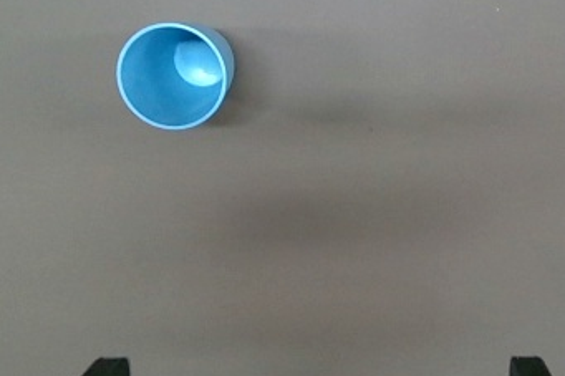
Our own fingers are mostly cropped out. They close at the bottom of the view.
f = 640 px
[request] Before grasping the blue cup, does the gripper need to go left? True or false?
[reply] True.
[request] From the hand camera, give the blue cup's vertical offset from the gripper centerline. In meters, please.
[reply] Up 0.077 metres.
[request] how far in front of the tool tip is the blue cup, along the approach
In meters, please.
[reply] 0.405 metres.
